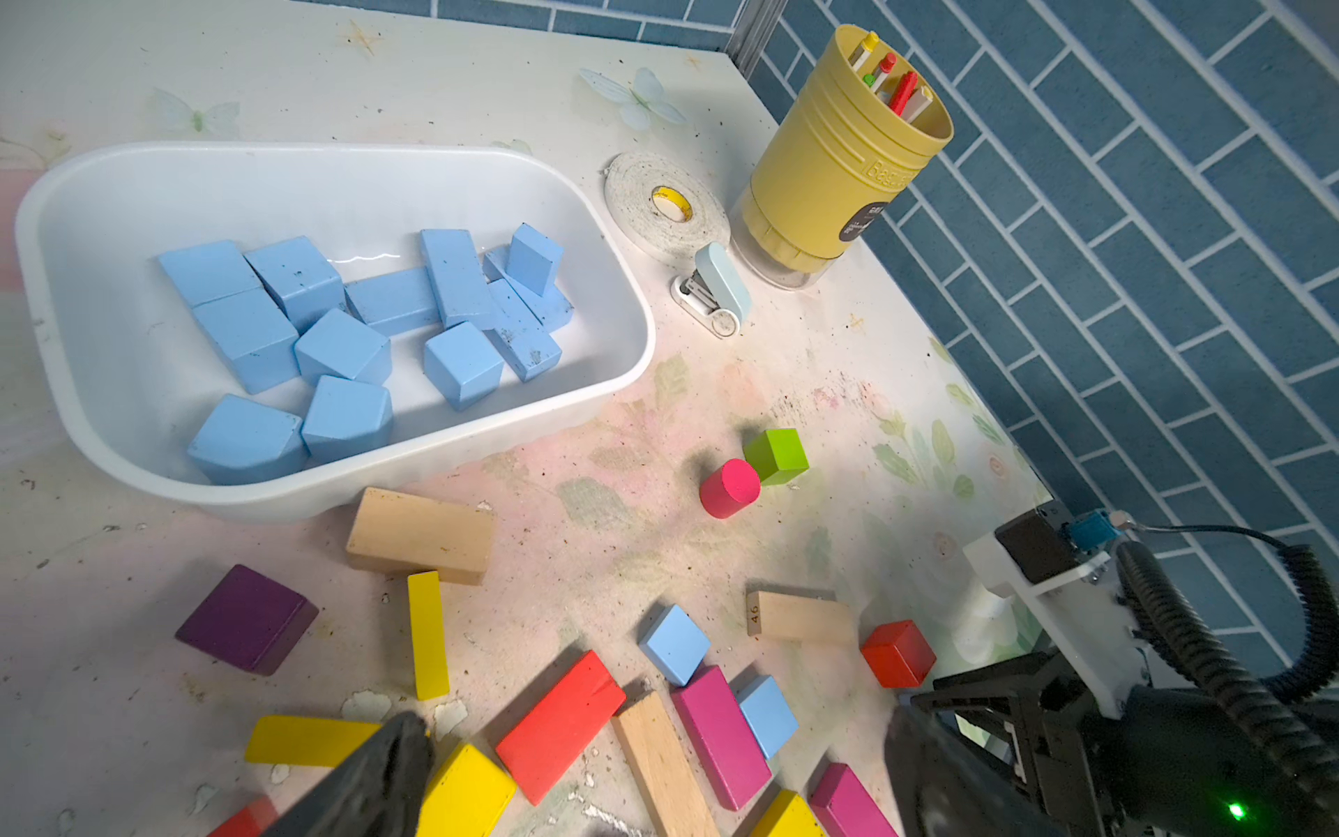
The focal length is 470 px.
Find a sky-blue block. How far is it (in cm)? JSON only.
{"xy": [676, 643], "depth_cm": 26.0}
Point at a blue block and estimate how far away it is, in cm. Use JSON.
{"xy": [253, 335], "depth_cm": 21.7}
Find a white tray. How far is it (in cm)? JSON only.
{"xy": [132, 201], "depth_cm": 20.0}
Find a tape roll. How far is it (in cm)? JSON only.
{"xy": [644, 178], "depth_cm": 42.8}
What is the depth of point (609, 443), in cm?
30.9
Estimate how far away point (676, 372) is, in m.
0.359
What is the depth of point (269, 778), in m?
0.184
